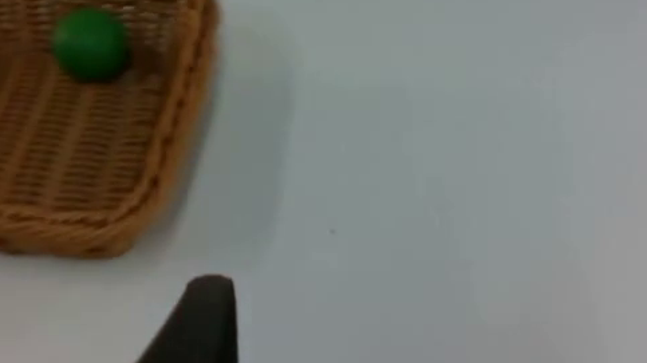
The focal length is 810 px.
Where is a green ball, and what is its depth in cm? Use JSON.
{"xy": [90, 38], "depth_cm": 48.1}
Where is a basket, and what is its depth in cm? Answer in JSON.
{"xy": [30, 161], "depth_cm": 46.2}
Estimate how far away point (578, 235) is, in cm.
44.2
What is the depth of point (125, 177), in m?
0.45
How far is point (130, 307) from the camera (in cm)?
41.8
